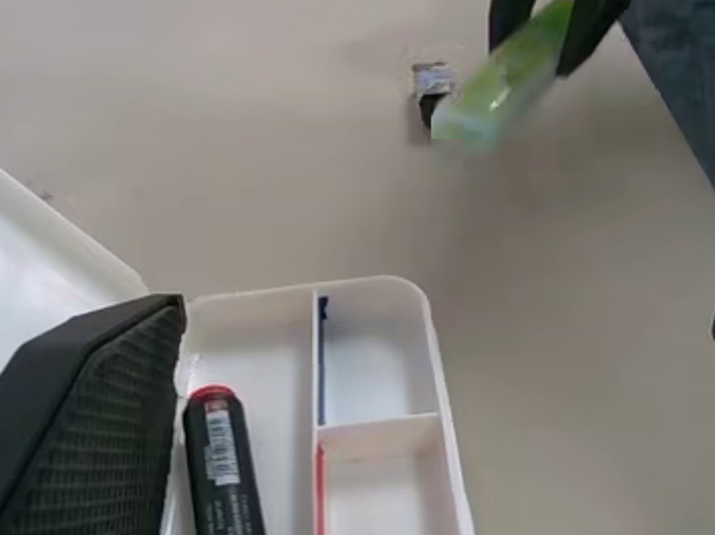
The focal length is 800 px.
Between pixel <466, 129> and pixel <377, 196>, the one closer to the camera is pixel <466, 129>.
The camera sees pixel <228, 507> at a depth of 0.212 m.
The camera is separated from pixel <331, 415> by 0.252 m.
